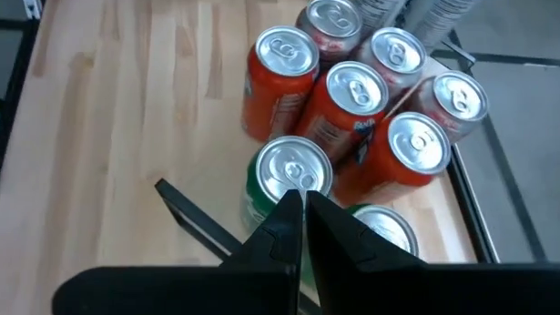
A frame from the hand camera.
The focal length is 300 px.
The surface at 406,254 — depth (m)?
0.063 metres
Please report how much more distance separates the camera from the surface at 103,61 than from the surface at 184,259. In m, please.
0.098 metres
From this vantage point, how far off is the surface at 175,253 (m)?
0.421 metres
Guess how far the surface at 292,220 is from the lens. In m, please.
0.079 metres
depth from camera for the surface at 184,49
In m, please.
0.557 metres
